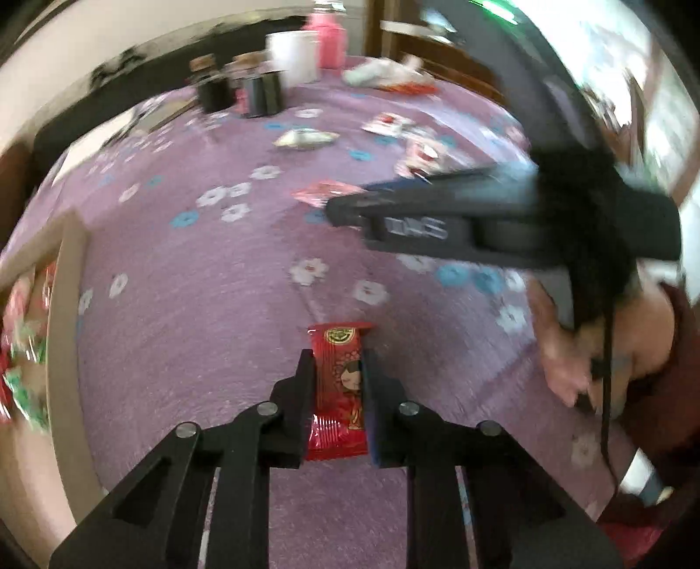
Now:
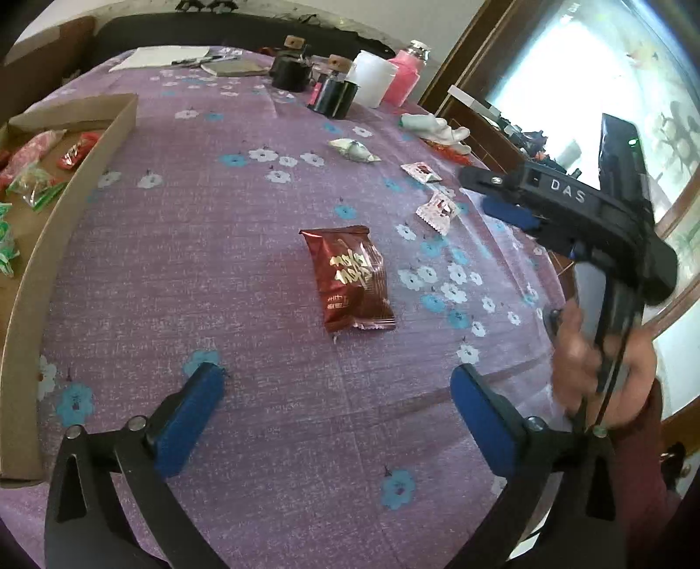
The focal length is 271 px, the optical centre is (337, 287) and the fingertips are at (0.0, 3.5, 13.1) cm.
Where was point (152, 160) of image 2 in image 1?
[113, 261]
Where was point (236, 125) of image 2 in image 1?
[178, 178]
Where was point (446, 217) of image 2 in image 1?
[432, 163]
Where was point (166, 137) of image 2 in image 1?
[118, 228]
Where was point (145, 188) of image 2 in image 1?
[117, 296]
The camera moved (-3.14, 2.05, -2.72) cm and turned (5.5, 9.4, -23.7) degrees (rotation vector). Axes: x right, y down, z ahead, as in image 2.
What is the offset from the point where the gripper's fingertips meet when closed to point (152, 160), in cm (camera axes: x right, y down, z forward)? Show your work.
Match in image 1: (113, 261)
Lens distortion: too large to triangulate
Depth ≈ 16.1 cm
Right of the camera ≈ -14.8 cm
Down from the camera ≈ -10.1 cm
From the fingertips = (right, down, depth) - fingertips = (-14.8, -10.1, 16.1) - (0.0, 3.5, 13.1) = (-14.8, -13.6, 3.0) cm
Would the fingertips close on that exact spot? no
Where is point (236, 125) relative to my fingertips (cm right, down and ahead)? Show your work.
Match in image 1: (178, 178)
Lens distortion: significant, but it mostly cancels in the depth
Without the rotation = (178, 178) rotated by (-5.5, -9.4, 23.7) degrees = (180, 131)
Shift in x = 180 - 236 = -56 px
Pixels from centre = 180 - 337 = -157 px
Depth = (focal length × move right - pixels from centre × move ahead) / shift = (271 × (-3.14) - (-157) × (-2.72)) / (-56) = (-850.94 - 427.04) / (-56) = -1277.98 / (-56) = 22.8 cm
Right of the camera ≈ -10.4 cm
Down from the camera ≈ -16.6 cm
From the fingertips = (right, down, depth) - fingertips = (-10.4, -16.6, 22.8) - (0.0, 3.5, 13.1) = (-10.4, -20.1, 9.7) cm
Would the fingertips close on that exact spot? no
